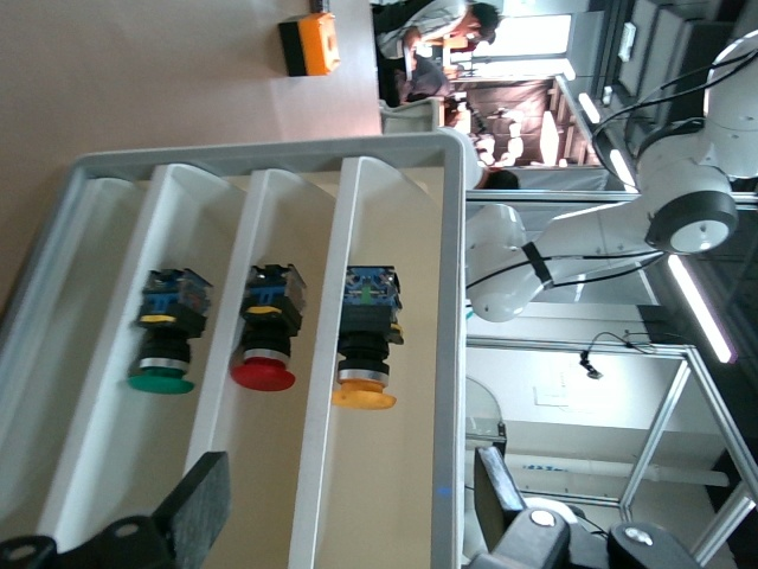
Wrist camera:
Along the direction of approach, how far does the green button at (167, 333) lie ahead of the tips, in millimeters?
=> 131 mm
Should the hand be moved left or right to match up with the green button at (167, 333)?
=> left
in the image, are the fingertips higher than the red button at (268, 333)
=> no
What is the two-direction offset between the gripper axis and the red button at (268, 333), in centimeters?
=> left: 6.0 cm / up: 2.5 cm
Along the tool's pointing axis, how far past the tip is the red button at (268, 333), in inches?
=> 4.7 in
